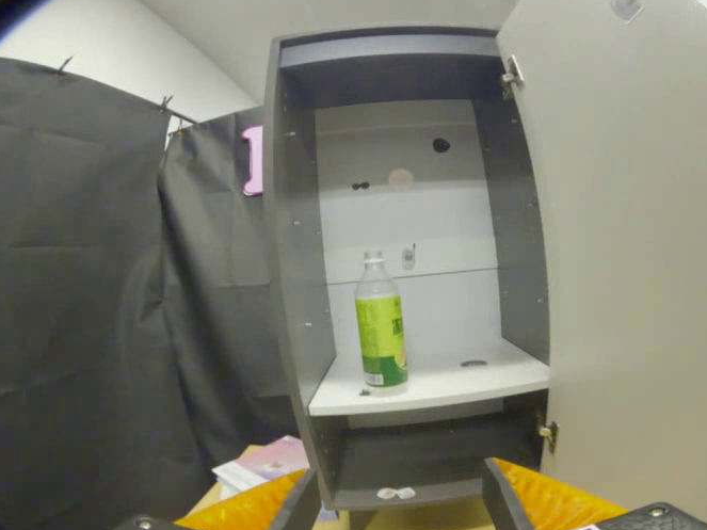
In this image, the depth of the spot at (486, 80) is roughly 53.1cm.
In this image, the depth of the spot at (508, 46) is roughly 39.4cm.
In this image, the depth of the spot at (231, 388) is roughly 102.0cm.
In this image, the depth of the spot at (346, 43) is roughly 44.3cm.
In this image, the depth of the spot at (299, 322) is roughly 47.5cm.
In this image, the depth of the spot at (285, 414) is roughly 100.0cm.
